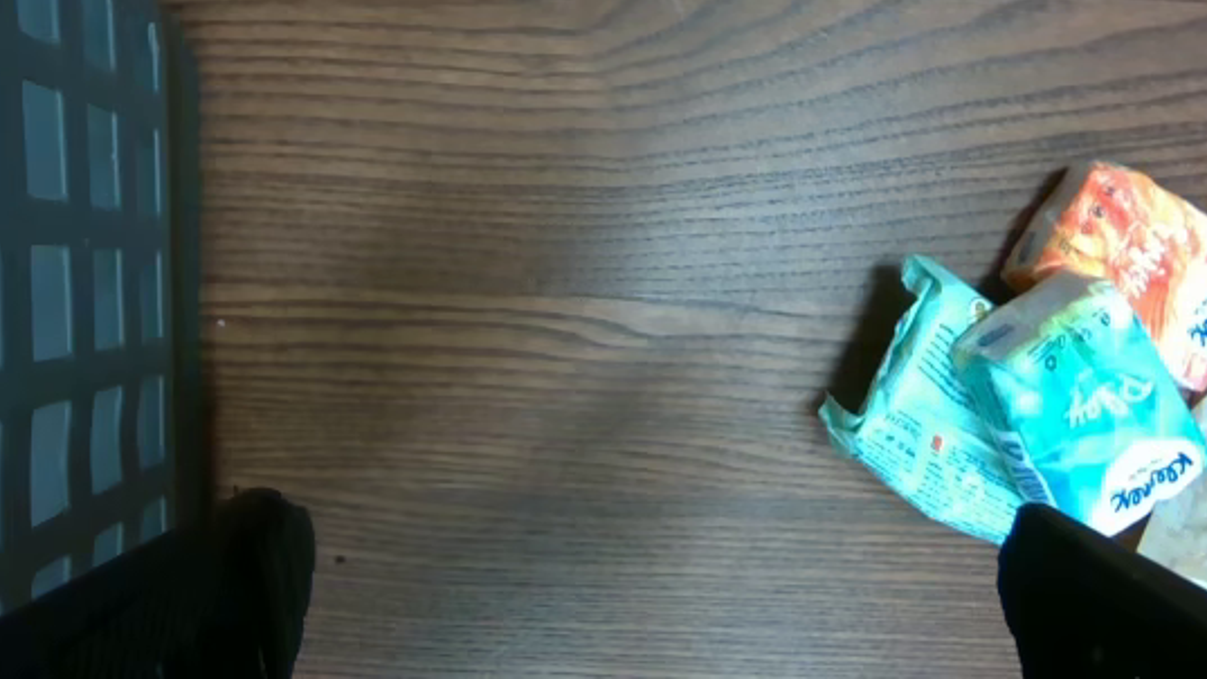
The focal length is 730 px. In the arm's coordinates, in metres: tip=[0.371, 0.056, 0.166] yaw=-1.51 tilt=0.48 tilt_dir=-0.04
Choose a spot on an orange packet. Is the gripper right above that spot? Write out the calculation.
Orange packet: pixel (1113, 230)
Spot straight below the gripper: (624, 377)
Gap right in the image: about 0.168 m
Gap up in the image: about 0.054 m
Image right, in the arm's axes = (cos(yaw), sin(yaw)) = (cos(-1.51), sin(-1.51)) = (0.061, -0.998)
Image up, in the arm's axes = (-sin(yaw), cos(yaw)) = (0.998, 0.061)
Move = gap right * image right + gap up * image up = 0.168 * (0.061, -0.998) + 0.054 * (0.998, 0.061) = (0.064, -0.164) m
Goal = tip + move = (0.371, 0.056) + (0.064, -0.164) = (0.435, -0.108) m
Distance to move = sqrt(0.064^2 + (-0.164)^2) = 0.176 m
Lined up (within 0.02 m)? 0.176 >= 0.02, so no
